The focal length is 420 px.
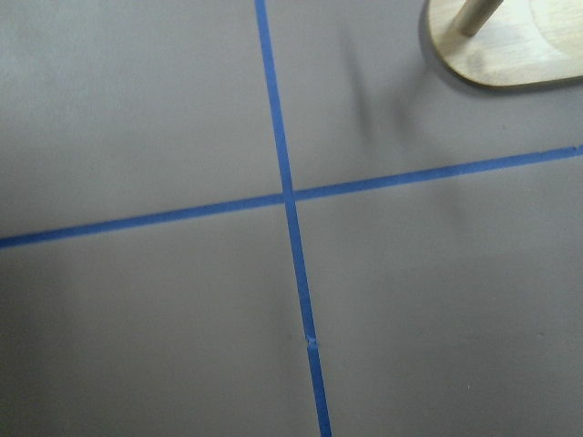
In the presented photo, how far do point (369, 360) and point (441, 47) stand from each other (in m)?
0.293

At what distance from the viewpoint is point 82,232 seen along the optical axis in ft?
1.304

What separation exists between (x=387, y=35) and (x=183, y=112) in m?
0.204

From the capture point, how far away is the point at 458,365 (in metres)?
0.382

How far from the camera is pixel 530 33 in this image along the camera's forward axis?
15.10 inches

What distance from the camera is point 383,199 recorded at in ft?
1.278

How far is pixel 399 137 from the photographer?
39.1cm

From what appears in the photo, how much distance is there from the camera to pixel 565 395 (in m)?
0.378

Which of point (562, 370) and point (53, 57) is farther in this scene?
point (53, 57)

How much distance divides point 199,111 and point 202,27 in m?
0.080

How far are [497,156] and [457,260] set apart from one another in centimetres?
10.3

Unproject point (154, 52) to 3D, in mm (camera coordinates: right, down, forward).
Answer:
(-130, -160, 402)

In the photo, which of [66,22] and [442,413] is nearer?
[442,413]

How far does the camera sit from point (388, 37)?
394 mm

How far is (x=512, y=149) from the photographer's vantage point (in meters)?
0.387

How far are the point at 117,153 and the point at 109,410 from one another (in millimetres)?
239

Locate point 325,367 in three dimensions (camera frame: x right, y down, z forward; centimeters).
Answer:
(3.1, 13.3, 38.6)

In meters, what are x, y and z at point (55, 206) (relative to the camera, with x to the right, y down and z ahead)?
(-0.223, -0.014, 0.399)

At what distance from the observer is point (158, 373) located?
1.279ft

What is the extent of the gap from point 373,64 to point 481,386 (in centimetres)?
31.0
